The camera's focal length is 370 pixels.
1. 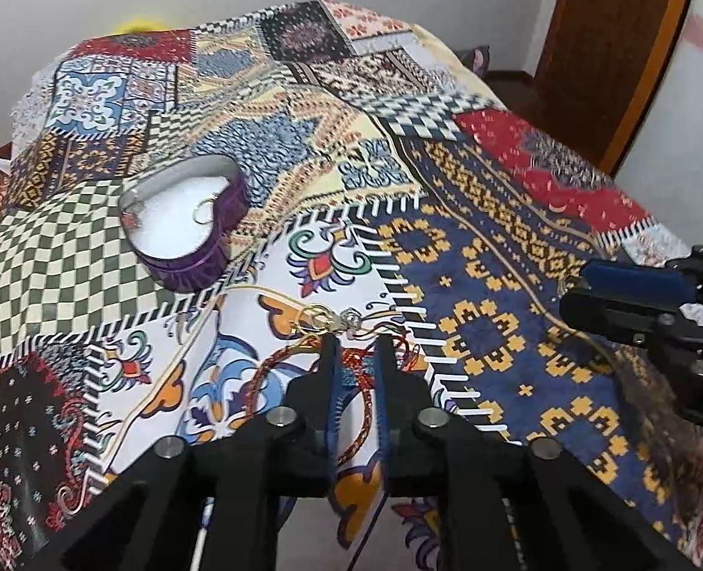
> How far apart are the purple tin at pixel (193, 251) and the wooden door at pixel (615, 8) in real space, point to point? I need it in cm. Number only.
207.5
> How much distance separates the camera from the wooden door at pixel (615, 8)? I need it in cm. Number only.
103.0
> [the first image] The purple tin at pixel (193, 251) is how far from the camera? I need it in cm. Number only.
20.3
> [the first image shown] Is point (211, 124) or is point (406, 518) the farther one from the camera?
point (211, 124)
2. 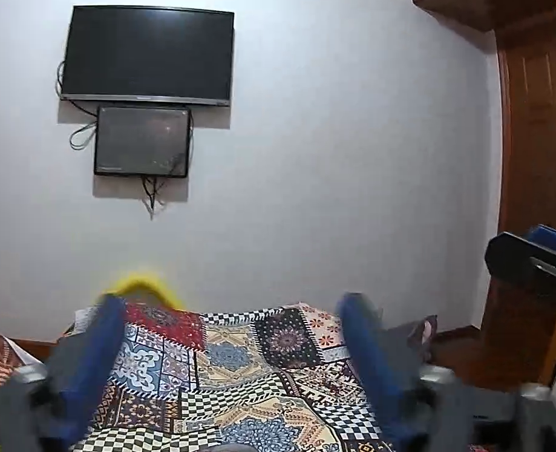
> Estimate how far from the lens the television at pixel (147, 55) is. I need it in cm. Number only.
137.9
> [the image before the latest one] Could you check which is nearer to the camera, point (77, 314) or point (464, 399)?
point (464, 399)
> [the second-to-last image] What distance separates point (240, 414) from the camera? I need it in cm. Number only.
14.7
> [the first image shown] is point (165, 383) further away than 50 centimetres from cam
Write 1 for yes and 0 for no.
0
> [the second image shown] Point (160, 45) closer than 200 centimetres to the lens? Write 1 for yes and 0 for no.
1
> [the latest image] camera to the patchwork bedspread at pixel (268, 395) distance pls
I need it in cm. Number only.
64.8
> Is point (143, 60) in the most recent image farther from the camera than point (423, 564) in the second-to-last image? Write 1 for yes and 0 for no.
1
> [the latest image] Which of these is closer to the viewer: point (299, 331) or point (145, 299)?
point (299, 331)
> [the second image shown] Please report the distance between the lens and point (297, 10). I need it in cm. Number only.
161.7
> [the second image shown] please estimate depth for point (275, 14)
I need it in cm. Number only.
158.6
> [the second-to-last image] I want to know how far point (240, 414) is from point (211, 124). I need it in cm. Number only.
30.4
